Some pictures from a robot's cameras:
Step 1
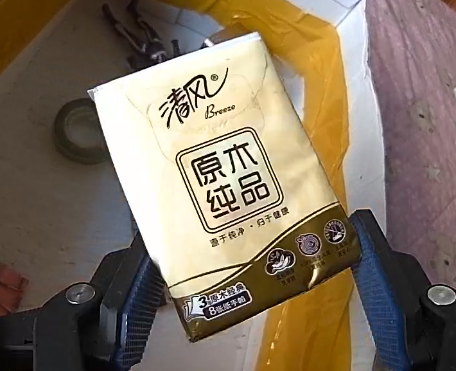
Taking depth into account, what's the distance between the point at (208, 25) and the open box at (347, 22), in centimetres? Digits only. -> 12.4
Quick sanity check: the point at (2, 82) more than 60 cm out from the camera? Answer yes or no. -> No.
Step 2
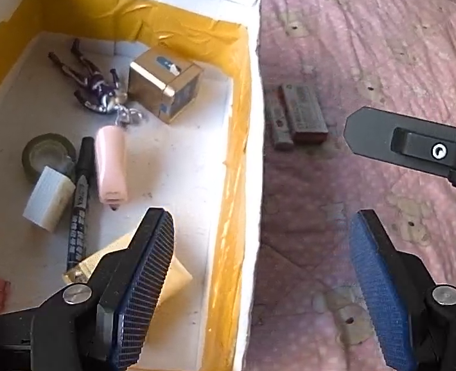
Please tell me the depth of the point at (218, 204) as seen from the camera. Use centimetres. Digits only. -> 34.0
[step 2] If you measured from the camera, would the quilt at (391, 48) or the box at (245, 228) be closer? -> box
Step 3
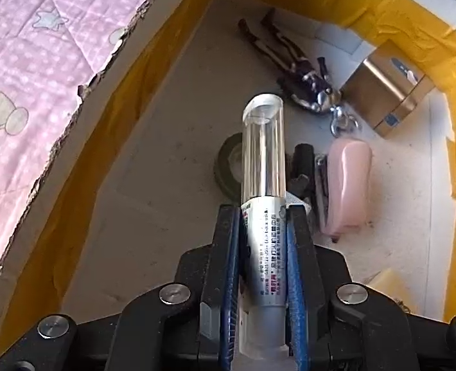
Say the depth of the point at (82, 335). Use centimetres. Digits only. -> 7.9
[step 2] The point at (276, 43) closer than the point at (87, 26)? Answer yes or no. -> No.
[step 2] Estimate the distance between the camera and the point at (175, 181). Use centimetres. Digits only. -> 34.1
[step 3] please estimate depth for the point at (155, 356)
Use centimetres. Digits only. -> 6.9
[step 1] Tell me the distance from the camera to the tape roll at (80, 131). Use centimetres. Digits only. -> 26.6
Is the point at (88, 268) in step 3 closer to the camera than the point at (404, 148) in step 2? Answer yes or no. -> No.
